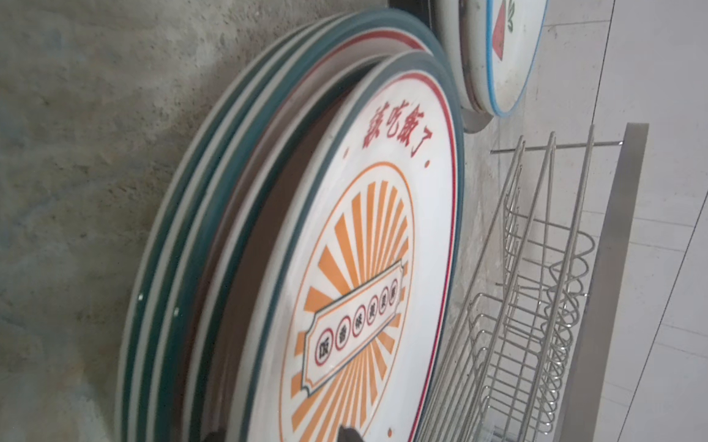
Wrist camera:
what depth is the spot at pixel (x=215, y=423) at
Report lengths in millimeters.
81 mm
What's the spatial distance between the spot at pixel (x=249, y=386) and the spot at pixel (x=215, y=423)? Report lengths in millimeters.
13 mm
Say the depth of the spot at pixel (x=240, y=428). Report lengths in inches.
3.0 in
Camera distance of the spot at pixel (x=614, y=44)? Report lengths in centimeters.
52.6 cm
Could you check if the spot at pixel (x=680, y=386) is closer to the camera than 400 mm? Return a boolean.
False
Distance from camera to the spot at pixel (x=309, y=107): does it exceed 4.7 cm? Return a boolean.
True
